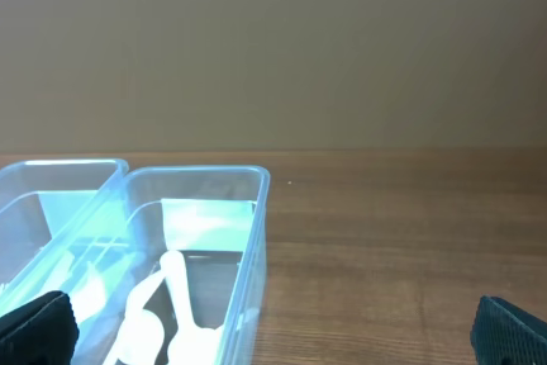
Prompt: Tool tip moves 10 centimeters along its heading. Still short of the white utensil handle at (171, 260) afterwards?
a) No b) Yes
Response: b) Yes

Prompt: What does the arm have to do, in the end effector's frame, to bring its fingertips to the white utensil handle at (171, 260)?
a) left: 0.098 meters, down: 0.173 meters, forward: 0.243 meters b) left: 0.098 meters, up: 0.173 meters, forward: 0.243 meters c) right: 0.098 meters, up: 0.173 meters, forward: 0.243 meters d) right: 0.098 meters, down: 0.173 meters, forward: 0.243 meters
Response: a) left: 0.098 meters, down: 0.173 meters, forward: 0.243 meters

